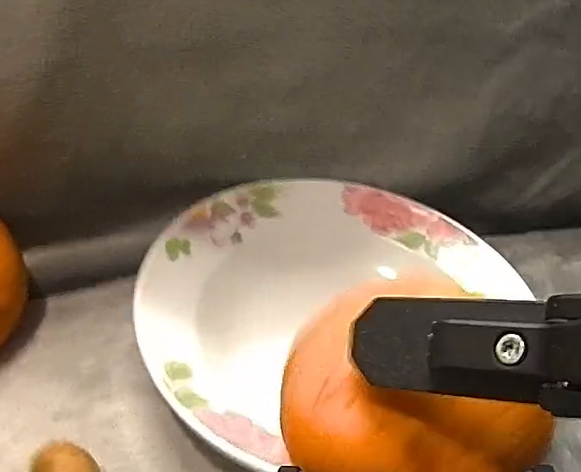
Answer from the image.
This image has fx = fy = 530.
When pixel (19,403) and pixel (162,140) are compared by distance to the camera, the closer is pixel (19,403).
Along the camera's viewing axis, pixel (420,150) is 28 cm out.
The depth at pixel (300,425) is 12 cm.
Pixel (579,20) has a depth from the camera of 25 cm.
In the comparison between pixel (47,99) and pixel (487,58), the closer to the camera is pixel (47,99).
The segment joining pixel (300,425) and pixel (487,58) has a length of 22 cm.
Going straight from pixel (162,140) to pixel (420,150) covers 14 cm.
